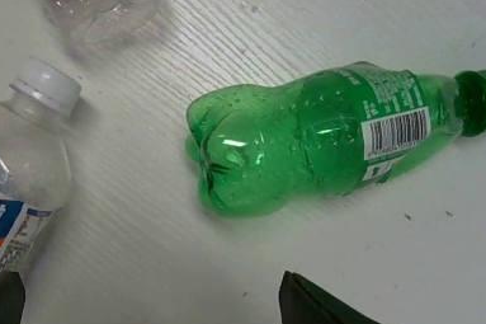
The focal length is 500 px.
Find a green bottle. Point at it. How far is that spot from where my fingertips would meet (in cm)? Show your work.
Where the fingertips would meet: at (150, 284), depth: about 14.9 cm
Green bottle: at (339, 131), depth: about 20.9 cm
Forward = object depth - fingertip depth = 20.9 - 14.9 = 6.0 cm
Right of the fingertips: about 7.7 cm
Down from the fingertips: about -5.8 cm
Total distance = sqrt(forward^2 + right^2 + down^2) = sqrt(6.0^2 + 7.7^2 + (-5.8)^2) = 11.4 cm
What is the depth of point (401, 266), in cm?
27.3
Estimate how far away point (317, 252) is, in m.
0.276
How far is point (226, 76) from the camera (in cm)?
27.0
